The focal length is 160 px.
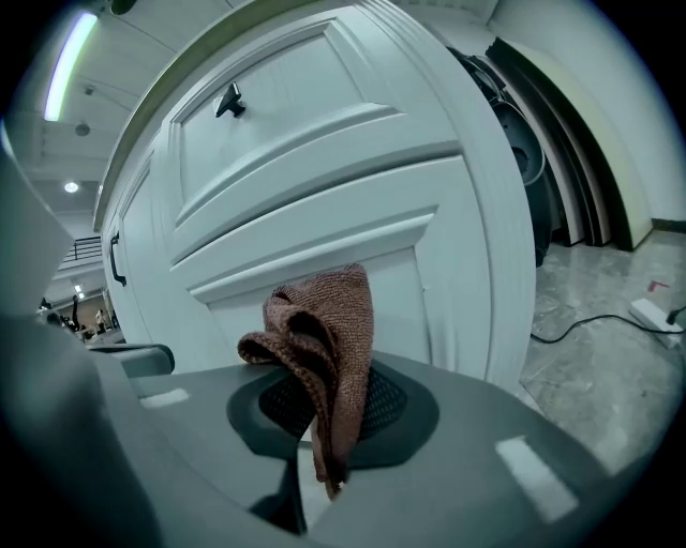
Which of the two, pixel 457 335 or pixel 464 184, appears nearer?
pixel 464 184

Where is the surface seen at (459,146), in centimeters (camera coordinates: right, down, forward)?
(7.6, -7.9, 7.6)

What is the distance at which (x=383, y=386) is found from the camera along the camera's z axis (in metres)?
0.066

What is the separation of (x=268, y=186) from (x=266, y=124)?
0.059 m

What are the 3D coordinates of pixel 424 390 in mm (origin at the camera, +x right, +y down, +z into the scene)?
(33, 49, 51)

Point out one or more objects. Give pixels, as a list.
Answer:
- reddish-brown cloth (318,340)

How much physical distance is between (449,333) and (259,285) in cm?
14.8

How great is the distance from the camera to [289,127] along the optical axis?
94 mm

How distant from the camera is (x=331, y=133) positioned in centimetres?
8.7

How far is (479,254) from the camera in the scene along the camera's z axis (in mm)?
87

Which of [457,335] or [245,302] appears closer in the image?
[457,335]

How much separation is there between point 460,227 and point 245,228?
14.6 cm

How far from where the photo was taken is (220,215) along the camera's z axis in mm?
110

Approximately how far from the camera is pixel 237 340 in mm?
136

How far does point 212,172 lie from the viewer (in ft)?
0.366

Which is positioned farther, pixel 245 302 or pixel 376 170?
pixel 245 302

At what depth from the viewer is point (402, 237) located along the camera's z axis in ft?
0.307

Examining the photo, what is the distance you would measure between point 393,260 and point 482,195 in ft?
0.244
